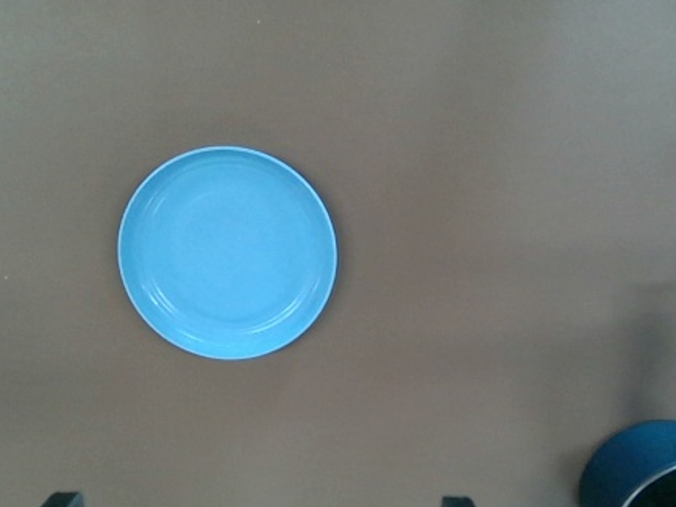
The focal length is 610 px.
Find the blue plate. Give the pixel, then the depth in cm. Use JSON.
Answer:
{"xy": [227, 253], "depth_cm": 56.2}

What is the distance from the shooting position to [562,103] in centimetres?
55.7

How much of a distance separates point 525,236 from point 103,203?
15.57 inches

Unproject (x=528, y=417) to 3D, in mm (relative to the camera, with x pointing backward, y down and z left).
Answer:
(-622, 169, -196)

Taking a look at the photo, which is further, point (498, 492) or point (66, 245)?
point (498, 492)

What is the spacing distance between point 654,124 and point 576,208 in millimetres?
99

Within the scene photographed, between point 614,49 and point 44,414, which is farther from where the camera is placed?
point 44,414

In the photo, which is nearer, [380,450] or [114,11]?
[114,11]

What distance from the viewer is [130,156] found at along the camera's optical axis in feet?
1.790

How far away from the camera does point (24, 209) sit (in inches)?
21.65

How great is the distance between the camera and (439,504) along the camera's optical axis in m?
0.639

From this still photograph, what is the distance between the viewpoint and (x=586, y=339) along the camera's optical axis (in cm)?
60.7

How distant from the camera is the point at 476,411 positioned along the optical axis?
617mm

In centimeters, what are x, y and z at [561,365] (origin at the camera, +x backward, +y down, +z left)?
(-61.1, 11.4, -22.4)

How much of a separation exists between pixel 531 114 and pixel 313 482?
0.423m

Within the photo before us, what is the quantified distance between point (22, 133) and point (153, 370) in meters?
0.253

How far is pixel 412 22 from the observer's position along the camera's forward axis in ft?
1.758

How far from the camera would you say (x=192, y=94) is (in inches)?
21.18
